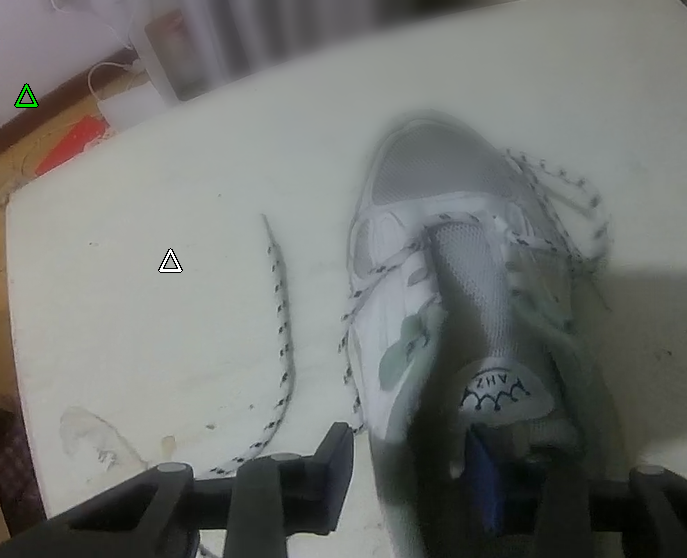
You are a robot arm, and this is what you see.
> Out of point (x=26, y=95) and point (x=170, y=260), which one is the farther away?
Point (x=26, y=95).
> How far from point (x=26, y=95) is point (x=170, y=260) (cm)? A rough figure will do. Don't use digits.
One hundred nineteen centimetres.
